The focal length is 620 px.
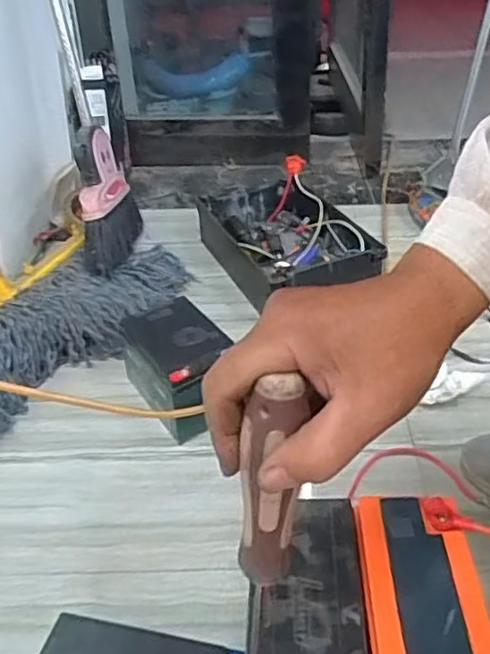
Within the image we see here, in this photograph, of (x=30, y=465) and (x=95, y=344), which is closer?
(x=30, y=465)

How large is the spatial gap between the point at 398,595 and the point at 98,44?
1295 millimetres

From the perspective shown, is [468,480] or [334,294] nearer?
[334,294]

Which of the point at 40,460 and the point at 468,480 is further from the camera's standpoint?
the point at 40,460

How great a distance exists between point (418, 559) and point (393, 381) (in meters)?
0.235

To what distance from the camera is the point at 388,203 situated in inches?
50.43

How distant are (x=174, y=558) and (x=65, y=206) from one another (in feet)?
2.620

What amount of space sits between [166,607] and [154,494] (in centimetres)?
13.2

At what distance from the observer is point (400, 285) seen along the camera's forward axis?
0.303 m

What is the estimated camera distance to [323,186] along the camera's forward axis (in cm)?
137.6

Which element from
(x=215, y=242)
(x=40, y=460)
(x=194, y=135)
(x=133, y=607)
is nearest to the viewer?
(x=133, y=607)

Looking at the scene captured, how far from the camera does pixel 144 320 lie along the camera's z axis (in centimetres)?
82.5

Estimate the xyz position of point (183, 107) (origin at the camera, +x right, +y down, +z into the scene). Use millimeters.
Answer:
(-208, -751, 2024)

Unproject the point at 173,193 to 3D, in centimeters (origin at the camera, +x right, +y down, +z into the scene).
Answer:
(-16.0, -30.9, 138.3)

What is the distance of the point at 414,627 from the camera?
42.2 centimetres

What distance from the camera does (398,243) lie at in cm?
114.8

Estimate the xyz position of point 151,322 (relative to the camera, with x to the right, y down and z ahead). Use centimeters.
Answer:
(-12.1, -1.1, 82.2)

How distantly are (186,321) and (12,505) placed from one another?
0.285 metres

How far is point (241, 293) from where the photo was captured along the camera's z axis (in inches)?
41.61

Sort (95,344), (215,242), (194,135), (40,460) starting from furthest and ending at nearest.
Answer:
(194,135) → (215,242) → (95,344) → (40,460)

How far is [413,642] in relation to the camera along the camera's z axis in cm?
41.5

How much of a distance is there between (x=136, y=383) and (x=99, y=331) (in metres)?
0.112

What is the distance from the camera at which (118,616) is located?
63.3 cm
